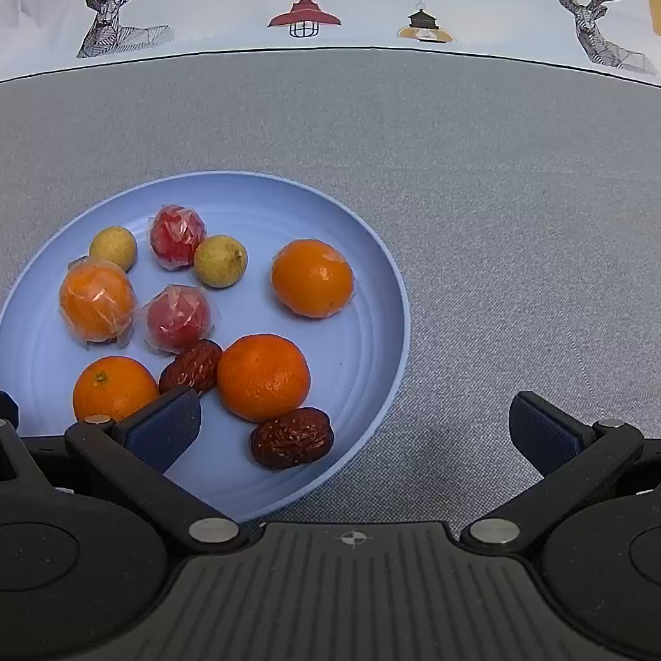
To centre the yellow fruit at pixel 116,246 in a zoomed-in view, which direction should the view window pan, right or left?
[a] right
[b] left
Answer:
b
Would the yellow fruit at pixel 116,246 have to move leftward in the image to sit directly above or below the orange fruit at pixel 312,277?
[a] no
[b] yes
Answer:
a
